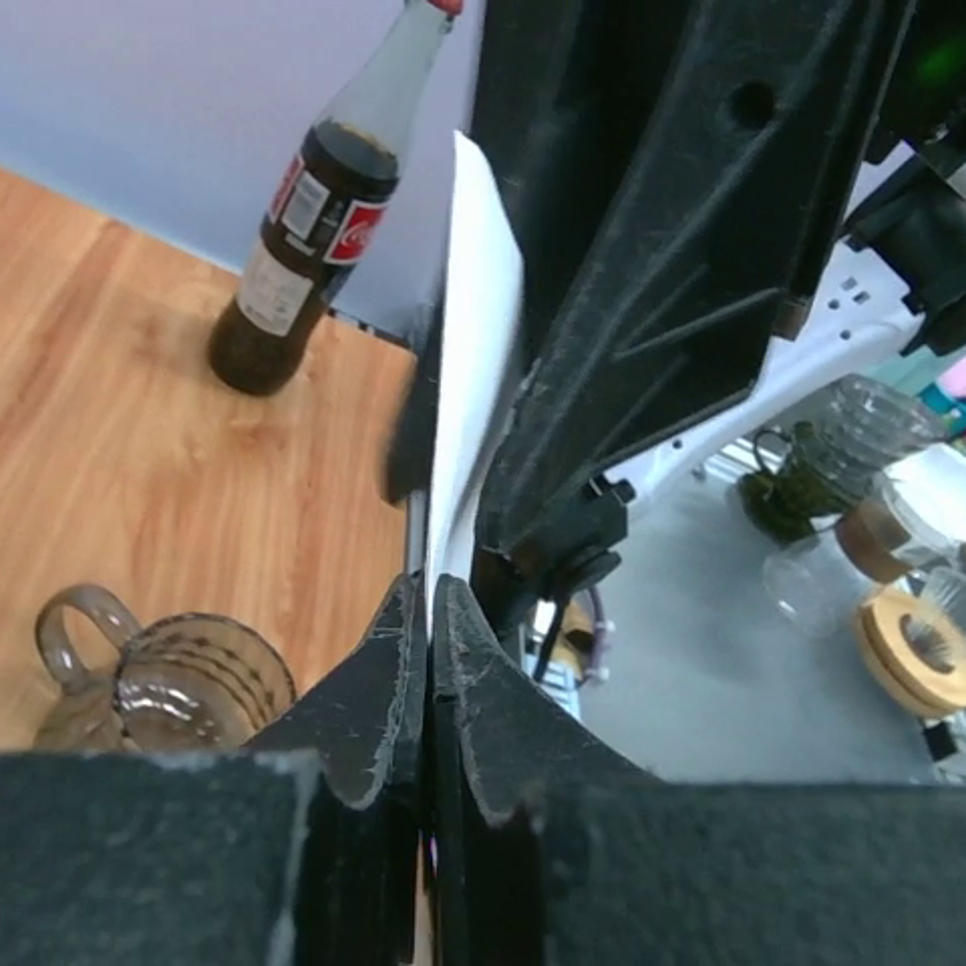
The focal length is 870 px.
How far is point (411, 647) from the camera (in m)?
0.110
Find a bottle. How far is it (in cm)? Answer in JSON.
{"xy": [347, 166], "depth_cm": 48.6}
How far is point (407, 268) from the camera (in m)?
0.754
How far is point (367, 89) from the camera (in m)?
0.474
